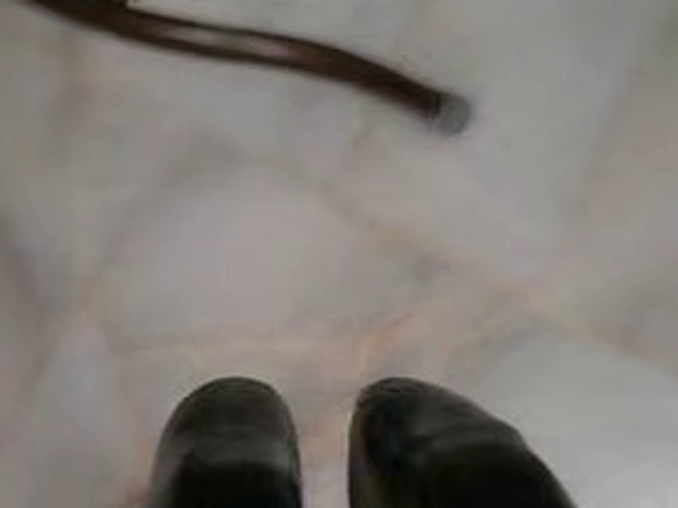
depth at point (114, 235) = 0.68 meters
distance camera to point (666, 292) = 0.66 meters
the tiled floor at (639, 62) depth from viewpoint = 0.70 meters
